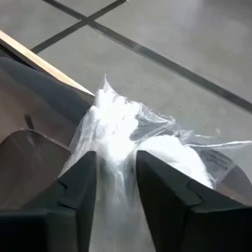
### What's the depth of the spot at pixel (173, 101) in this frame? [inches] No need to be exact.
Depth: 55 in.

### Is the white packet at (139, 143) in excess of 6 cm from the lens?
Yes.

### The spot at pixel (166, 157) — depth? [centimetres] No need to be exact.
It's roughly 11 cm from the lens.

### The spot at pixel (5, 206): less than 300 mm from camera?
Yes.

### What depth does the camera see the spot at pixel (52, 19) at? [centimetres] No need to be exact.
It's about 176 cm away.

